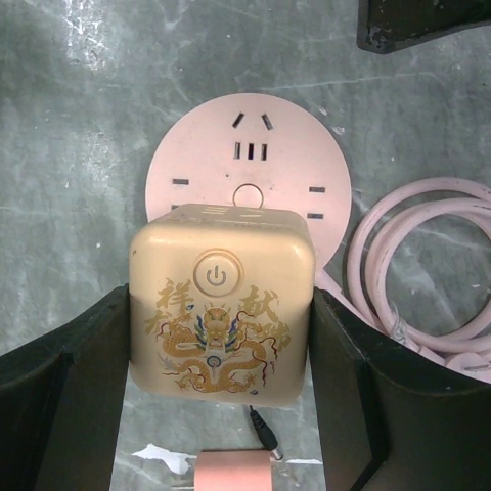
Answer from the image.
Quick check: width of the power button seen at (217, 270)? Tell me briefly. Close to 13 millimetres.
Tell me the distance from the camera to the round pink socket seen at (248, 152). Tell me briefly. Roughly 214 millimetres from the viewpoint.
